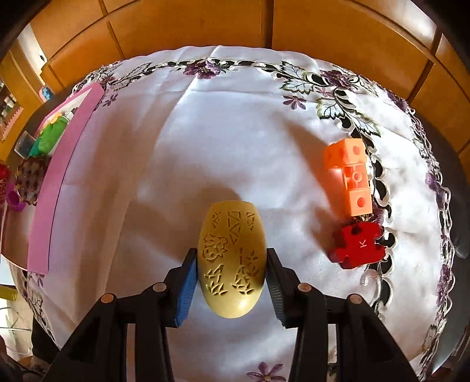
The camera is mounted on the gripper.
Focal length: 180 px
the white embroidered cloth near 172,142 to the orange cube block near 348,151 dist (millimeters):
154
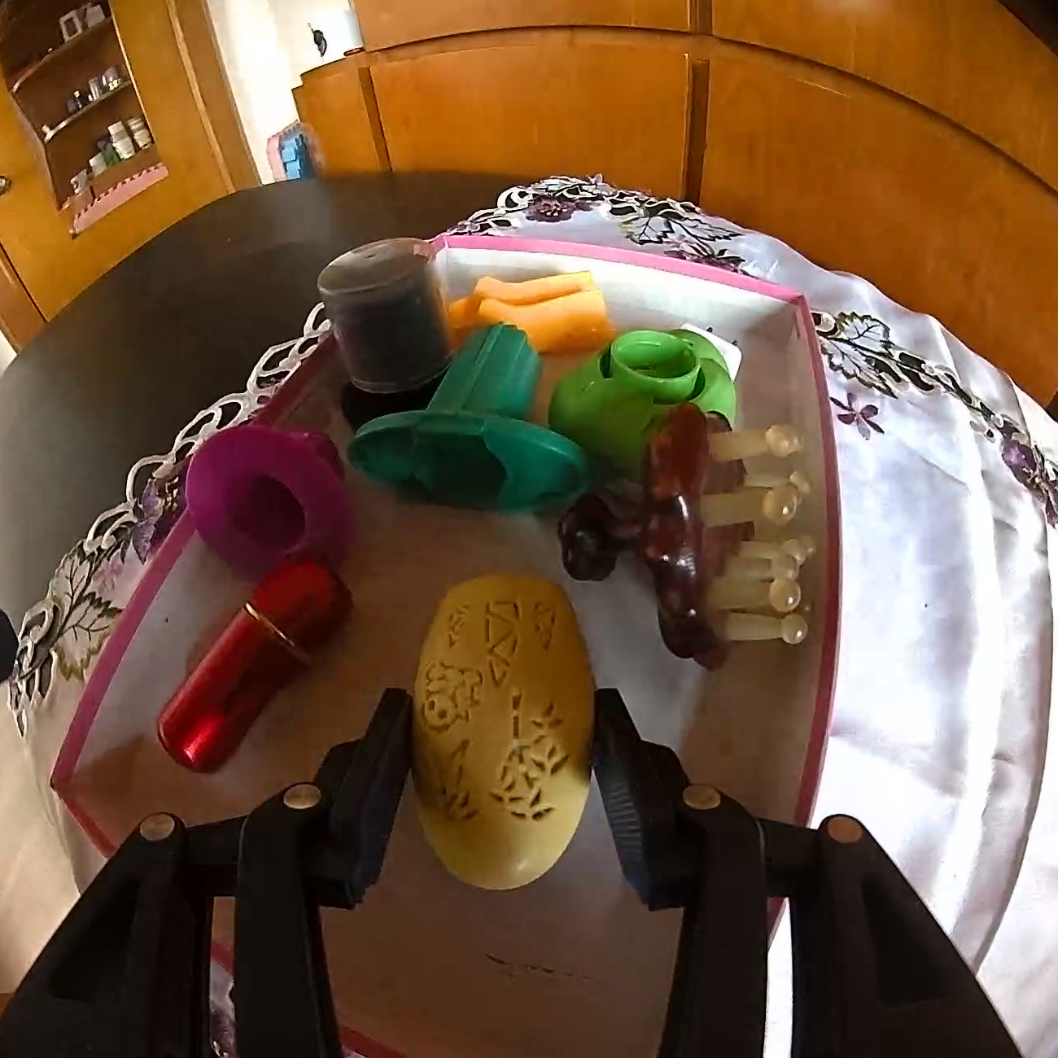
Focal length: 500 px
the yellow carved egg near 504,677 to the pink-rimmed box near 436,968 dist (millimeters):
82
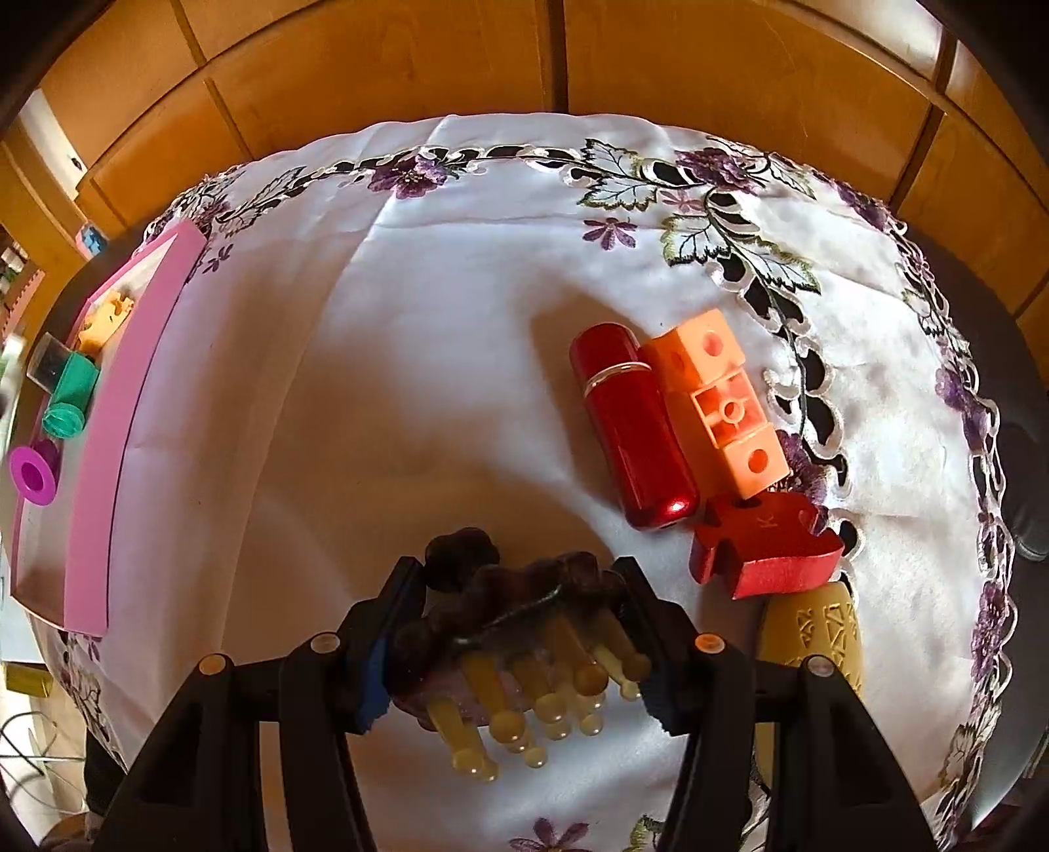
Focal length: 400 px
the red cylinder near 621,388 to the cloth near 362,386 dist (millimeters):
102
